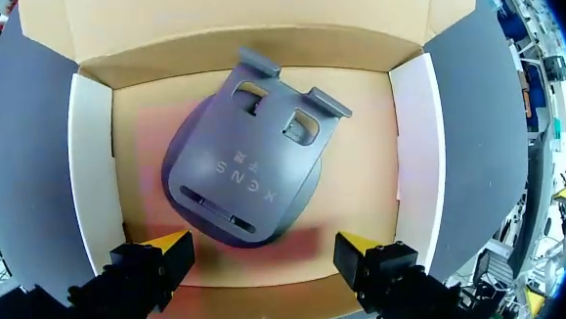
Can I get the width of the dark grey metal phone stand (centimeters)? Digits only. 7.9
